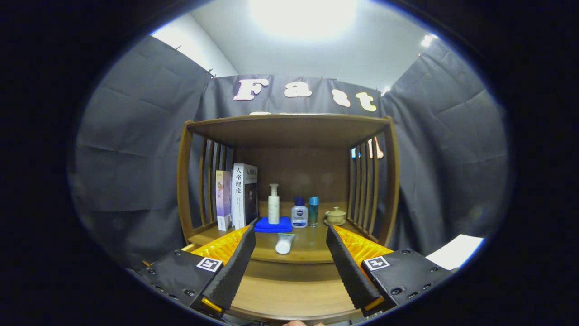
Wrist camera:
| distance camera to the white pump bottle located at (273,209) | 21.5 inches |
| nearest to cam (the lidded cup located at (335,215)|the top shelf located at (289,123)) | the top shelf |
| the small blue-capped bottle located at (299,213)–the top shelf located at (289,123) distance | 14.5 inches |
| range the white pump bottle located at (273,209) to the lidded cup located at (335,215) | 9.4 inches |
